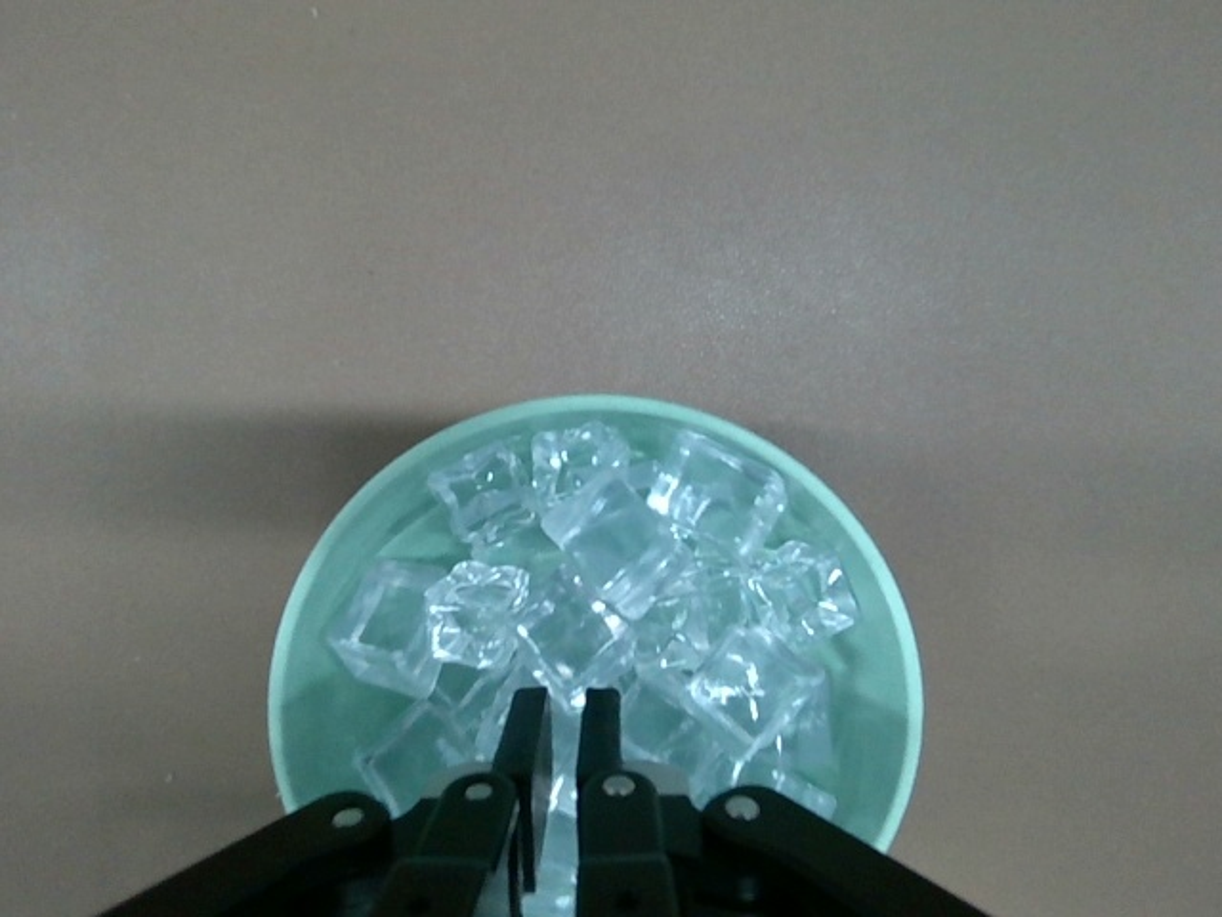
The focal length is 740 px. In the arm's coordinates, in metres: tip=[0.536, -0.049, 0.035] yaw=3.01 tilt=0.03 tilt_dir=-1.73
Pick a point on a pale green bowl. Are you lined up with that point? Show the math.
Pale green bowl: pixel (325, 715)
Where the gripper would land: (574, 663)
Offset right in the picture ≈ -0.052 m
Offset up in the picture ≈ 0.005 m (measured in the arm's xy plane; from this camera angle, the point appears below the landing spot)
Picture right, in the arm's axes = (cos(yaw), sin(yaw)) = (cos(3.01), sin(3.01)) = (-0.991, 0.131)
Picture up, in the arm's axes = (-sin(yaw), cos(yaw)) = (-0.131, -0.991)
Move = offset right × picture right + offset up × picture up = -0.052 × (-0.991, 0.131) + 0.005 × (-0.131, -0.991) = (0.051, -0.012) m
Target = tip + move = (0.536, -0.049) + (0.051, -0.012) = (0.587, -0.061) m
Length of the move = √(0.051² + (-0.012)²) = 0.052 m
Lined up (within 0.02 m)? 0.052 ≥ 0.02, so no
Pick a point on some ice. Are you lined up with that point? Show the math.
Ice: pixel (379, 639)
Where the gripper would land: (574, 663)
Offset right in the picture ≈ -0.043 m
Offset up in the picture ≈ 0.020 m
Picture right, in the arm's axes = (cos(yaw), sin(yaw)) = (cos(3.01), sin(3.01)) = (-0.991, 0.131)
Picture up, in the arm's axes = (-sin(yaw), cos(yaw)) = (-0.131, -0.991)
Move = offset right × picture right + offset up × picture up = -0.043 × (-0.991, 0.131) + 0.020 × (-0.131, -0.991) = (0.040, -0.025) m
Target = tip + move = (0.536, -0.049) + (0.040, -0.025) = (0.576, -0.074) m
Length of the move = √(0.040² + (-0.025)²) = 0.047 m
Lined up (within 0.02 m)? 0.047 ≥ 0.02, so no
